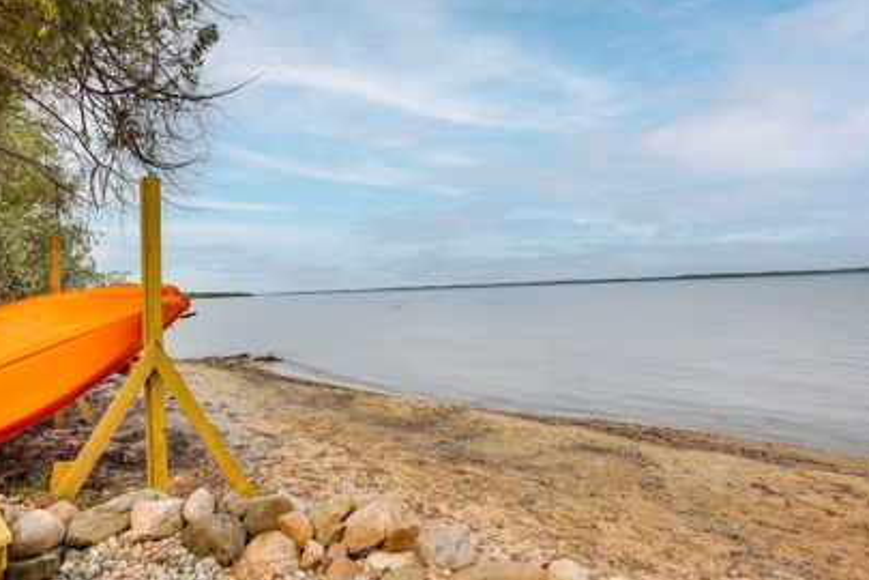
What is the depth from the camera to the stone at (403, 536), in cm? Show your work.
Edge pixels: (383, 541), (418, 536)
Actual size across the line of sight ≈ 22.9 cm
Apparent size = √((418 − 383)² + (541 − 536)²) = 35 px
Focal length ≈ 550 px
Depth = focal length × actual size / apparent size = 550 × 22.9 / 35 = 359.9 cm
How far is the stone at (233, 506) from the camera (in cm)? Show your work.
Edge pixels: (218, 498), (247, 507)
Actual size across the line of sight ≈ 22.1 cm
Apparent size = √((247 − 218)² + (507 − 498)²) = 30 px
Depth = focal length × actual size / apparent size = 550 × 22.1 / 30 = 405.2 cm
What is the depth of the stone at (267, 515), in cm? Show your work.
Edge pixels: (241, 520), (294, 503)
Actual size across the line of sight ≈ 38.2 cm
Apparent size = √((294 − 241)² + (520 − 503)²) = 56 px
Depth = focal length × actual size / apparent size = 550 × 38.2 / 56 = 375.2 cm
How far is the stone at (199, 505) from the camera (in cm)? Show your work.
Edge pixels: (181, 512), (216, 498)
Actual size across the line of sight ≈ 25.9 cm
Apparent size = √((216 − 181)² + (512 − 498)²) = 38 px
Depth = focal length × actual size / apparent size = 550 × 25.9 / 38 = 374.9 cm
